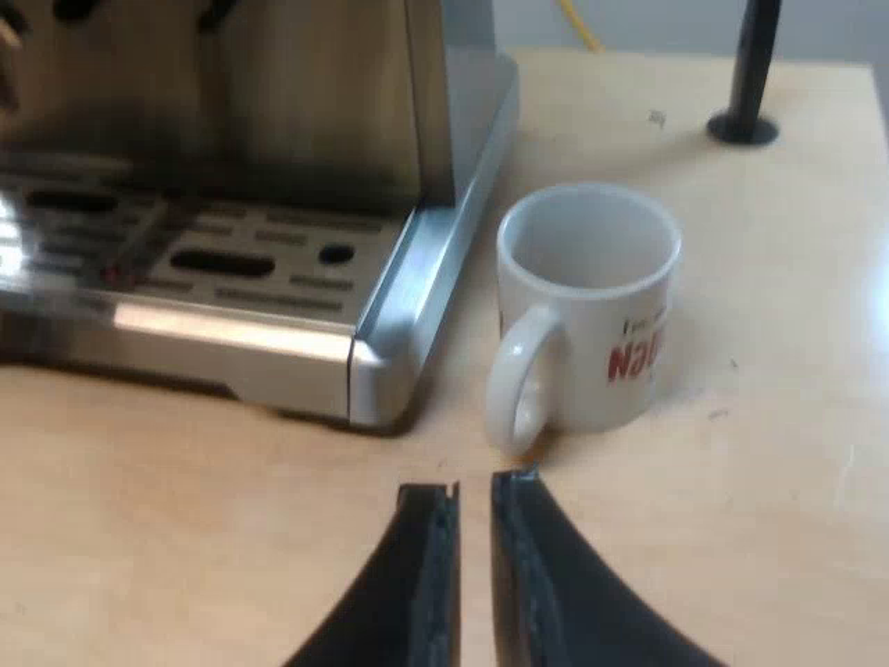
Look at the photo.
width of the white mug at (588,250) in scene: 7.3 cm
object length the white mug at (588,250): 11.8 cm
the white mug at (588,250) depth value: 42.4 cm
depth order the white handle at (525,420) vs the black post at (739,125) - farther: the black post
